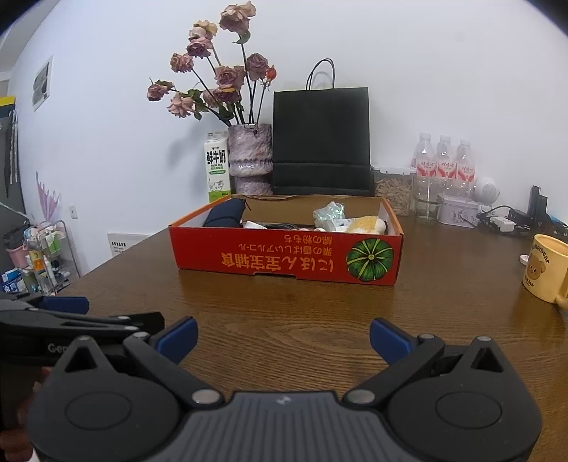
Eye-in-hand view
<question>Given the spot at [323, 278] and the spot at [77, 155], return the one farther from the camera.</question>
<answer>spot at [77, 155]</answer>
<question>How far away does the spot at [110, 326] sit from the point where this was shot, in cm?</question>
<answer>10.7</answer>
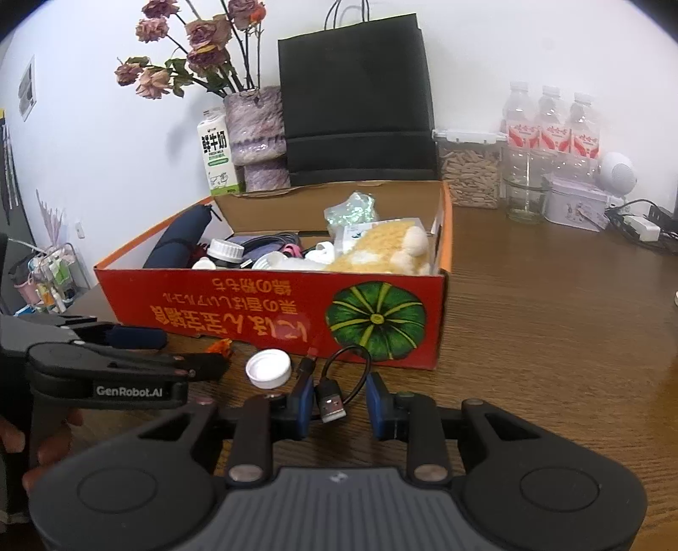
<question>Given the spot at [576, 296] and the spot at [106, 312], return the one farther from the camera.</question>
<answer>spot at [106, 312]</answer>
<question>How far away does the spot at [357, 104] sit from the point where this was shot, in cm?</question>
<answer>43.4</answer>
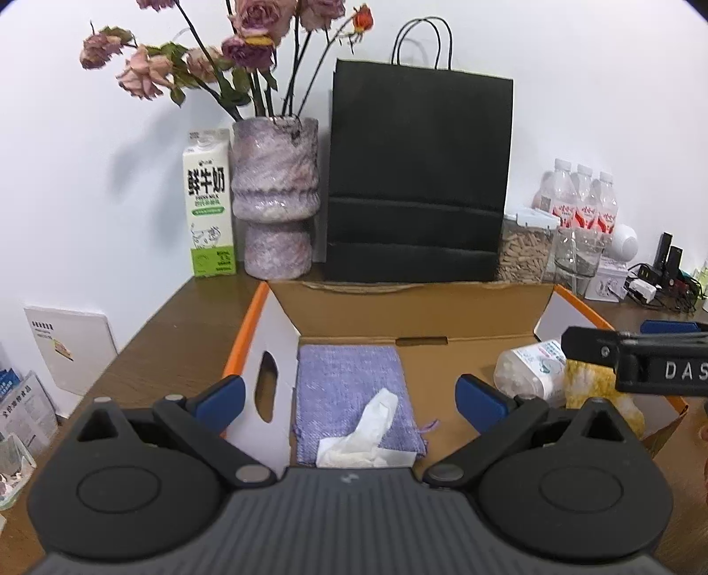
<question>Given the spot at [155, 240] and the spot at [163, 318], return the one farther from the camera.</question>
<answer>spot at [155, 240]</answer>
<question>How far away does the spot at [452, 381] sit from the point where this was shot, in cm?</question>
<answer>29.8</answer>
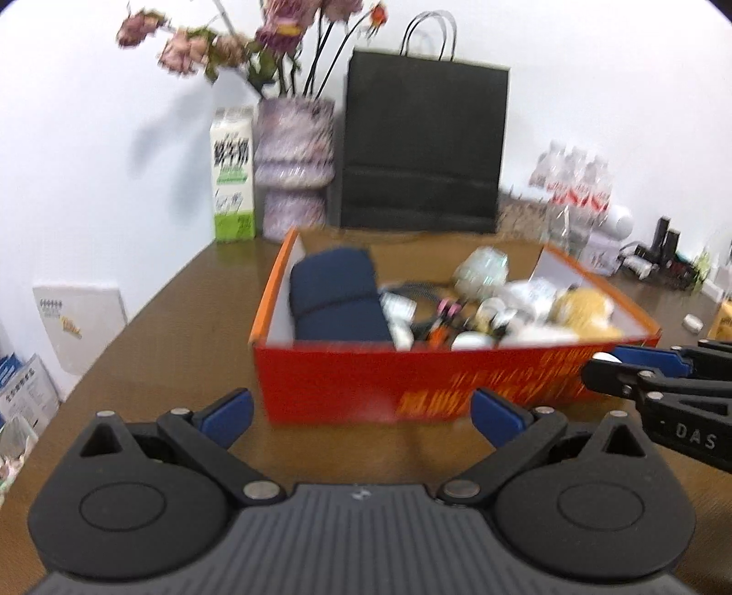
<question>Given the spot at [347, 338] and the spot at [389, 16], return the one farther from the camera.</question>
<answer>spot at [389, 16]</answer>
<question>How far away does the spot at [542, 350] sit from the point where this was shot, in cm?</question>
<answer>19.9</answer>
